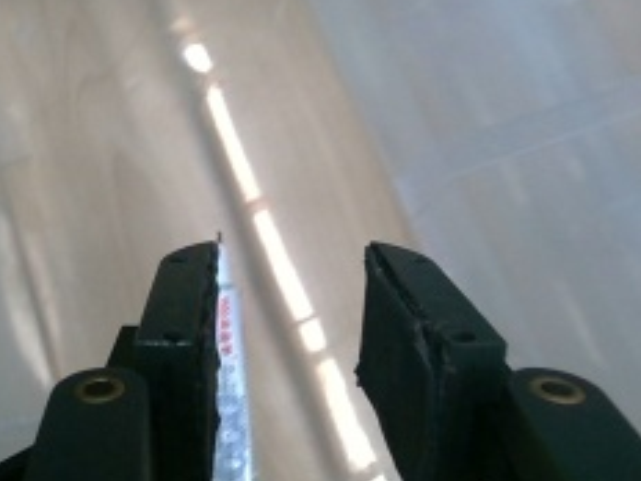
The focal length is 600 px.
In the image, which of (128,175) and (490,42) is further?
(490,42)

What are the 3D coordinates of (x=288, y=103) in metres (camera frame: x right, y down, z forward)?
(-0.016, -0.065, 0.290)

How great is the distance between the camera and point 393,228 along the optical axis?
278 millimetres

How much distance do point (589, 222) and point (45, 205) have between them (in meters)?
0.25

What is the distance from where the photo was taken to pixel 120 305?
24.6 centimetres

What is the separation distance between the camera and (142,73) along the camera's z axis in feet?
0.92

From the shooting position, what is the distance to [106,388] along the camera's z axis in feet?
0.23

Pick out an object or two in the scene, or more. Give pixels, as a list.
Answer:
- tube (230, 407)

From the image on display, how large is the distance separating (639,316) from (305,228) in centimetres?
15.3

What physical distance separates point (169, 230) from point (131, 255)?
2.0cm

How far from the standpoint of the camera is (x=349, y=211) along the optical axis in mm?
277

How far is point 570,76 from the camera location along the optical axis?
1.056 feet

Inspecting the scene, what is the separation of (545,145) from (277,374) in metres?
0.17

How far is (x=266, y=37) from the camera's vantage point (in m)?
0.30

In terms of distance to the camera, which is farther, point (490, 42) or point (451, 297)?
point (490, 42)

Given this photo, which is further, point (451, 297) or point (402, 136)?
point (402, 136)

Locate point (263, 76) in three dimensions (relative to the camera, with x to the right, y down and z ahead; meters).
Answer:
(-0.028, -0.080, 0.292)

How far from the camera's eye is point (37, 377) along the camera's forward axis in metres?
0.23
